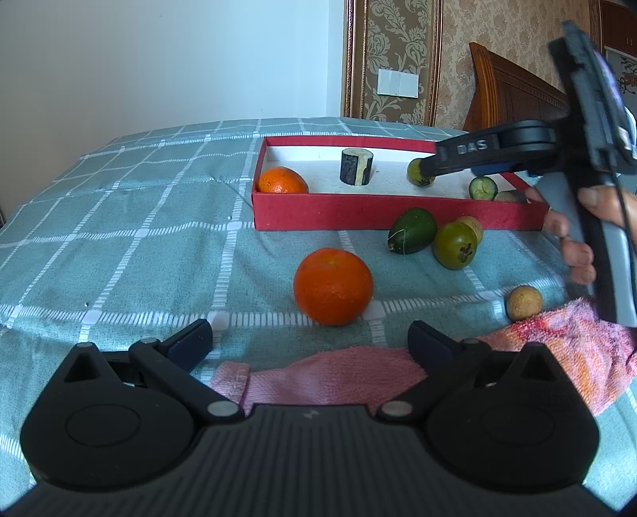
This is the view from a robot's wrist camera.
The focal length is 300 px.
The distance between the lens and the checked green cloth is 224 millimeters.
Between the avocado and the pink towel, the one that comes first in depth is the pink towel.
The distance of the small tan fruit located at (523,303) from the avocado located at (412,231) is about 95 millimeters.
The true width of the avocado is 30 millimeters.
